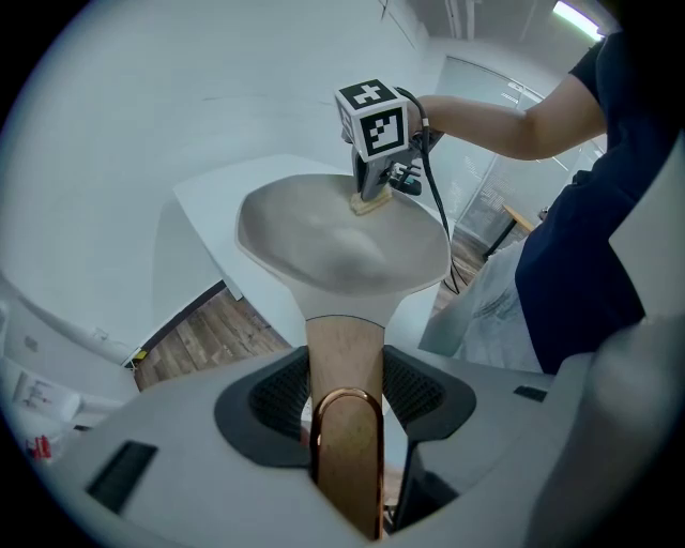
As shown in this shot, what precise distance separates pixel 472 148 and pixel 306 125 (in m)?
2.892

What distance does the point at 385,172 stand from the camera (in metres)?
0.233

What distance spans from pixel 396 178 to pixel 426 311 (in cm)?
242.5

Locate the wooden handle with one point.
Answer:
(346, 428)

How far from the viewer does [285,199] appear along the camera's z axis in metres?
0.272

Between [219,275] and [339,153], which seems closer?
[219,275]

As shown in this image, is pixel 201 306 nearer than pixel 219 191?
No

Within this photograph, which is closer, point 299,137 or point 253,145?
point 253,145

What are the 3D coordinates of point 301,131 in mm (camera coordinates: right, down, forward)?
(-295, -962, 867)

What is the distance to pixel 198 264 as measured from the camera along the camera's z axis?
0.752m

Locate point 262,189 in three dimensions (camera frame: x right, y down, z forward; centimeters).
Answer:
(-13.3, -13.5, 22.9)

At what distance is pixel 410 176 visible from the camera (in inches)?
82.24

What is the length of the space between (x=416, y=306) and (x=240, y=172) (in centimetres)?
74.5

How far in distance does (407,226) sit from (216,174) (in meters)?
0.726

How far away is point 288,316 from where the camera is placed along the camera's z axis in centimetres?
20.9

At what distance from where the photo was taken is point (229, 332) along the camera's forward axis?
2.660 feet

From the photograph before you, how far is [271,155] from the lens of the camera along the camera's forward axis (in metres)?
0.803

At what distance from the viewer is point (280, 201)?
10.48 inches
